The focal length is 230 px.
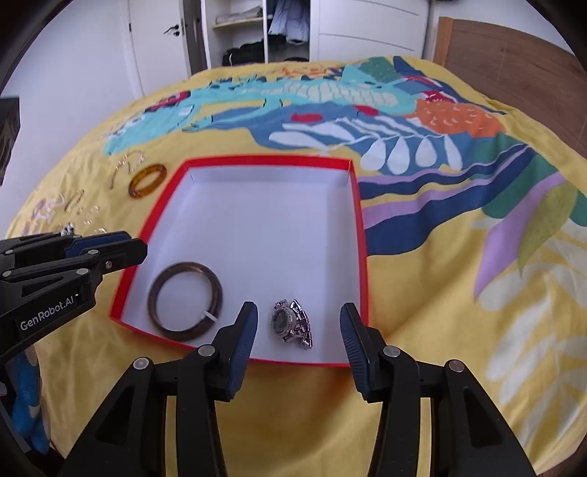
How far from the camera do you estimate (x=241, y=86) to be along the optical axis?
0.59m

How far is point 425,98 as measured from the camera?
0.44m

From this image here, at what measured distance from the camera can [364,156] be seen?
11.78 inches

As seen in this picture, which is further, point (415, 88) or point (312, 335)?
point (415, 88)

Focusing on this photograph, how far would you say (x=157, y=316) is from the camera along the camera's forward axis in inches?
6.74

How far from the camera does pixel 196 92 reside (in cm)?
58.5

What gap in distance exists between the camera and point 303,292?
189mm

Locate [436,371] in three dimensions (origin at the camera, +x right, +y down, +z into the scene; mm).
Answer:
(51, 45, 64)

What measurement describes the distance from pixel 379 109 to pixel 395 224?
1.209 ft

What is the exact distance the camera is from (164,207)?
0.21m

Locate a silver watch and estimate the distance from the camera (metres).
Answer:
[292, 325], 0.158 metres

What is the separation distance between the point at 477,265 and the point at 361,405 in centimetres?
16.9

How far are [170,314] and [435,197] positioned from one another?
31.3cm

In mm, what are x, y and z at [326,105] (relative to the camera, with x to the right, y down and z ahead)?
(62, -318, 421)

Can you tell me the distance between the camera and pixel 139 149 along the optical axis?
354mm

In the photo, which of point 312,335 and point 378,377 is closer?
point 378,377

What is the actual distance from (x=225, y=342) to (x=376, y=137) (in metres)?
0.37

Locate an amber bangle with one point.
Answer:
[148,181]

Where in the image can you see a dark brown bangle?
[158, 290]
